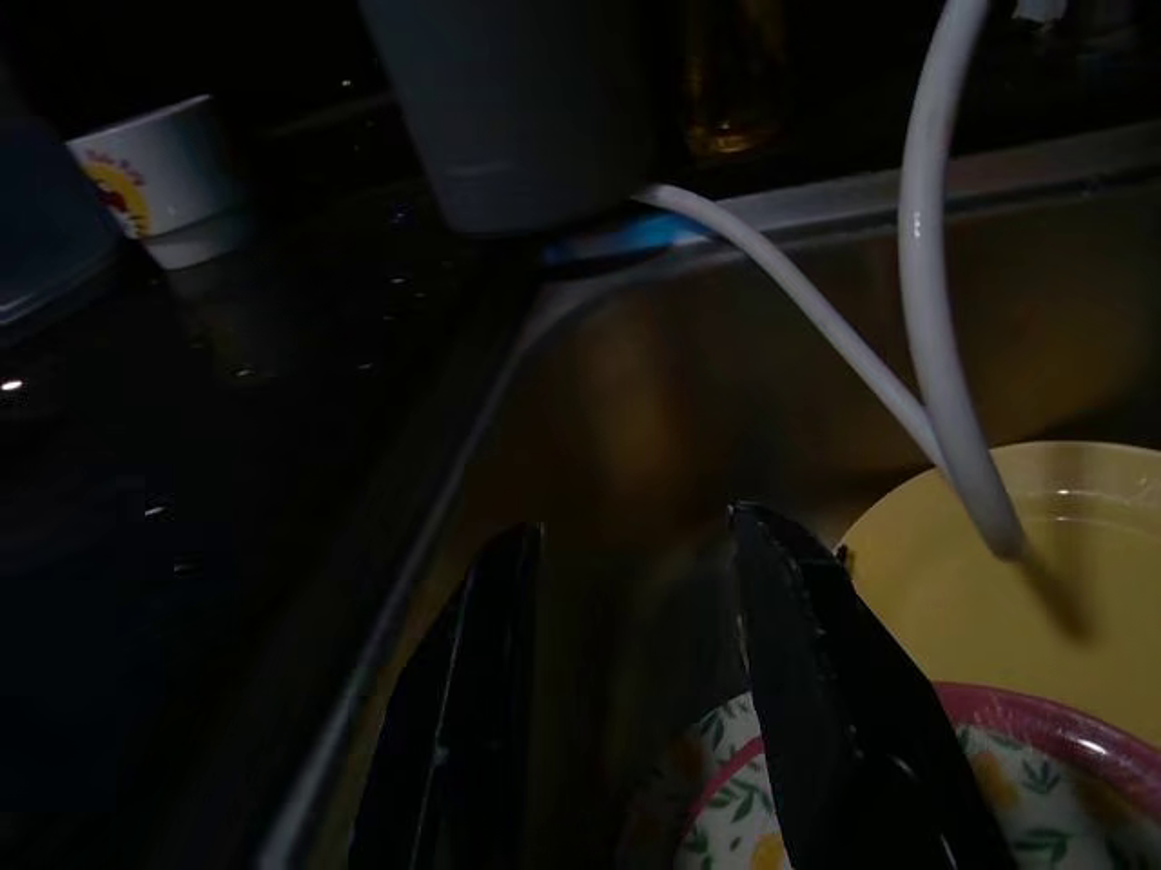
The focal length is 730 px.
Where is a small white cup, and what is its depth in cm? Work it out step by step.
Location: (164, 167)
Endpoints: (113, 210), (234, 161)
Size in the image = √((234 − 113)² + (210 − 161)²) = 131 px
Physical size ≈ 7.5 cm
Depth = focal length × physical size ÷ size in the image = 730 × 7.5 ÷ 131 = 41.8 cm
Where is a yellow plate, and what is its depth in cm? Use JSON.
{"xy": [1062, 629], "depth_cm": 31.3}
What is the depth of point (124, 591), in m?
0.183
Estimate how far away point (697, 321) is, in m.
0.351
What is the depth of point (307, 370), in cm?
27.0
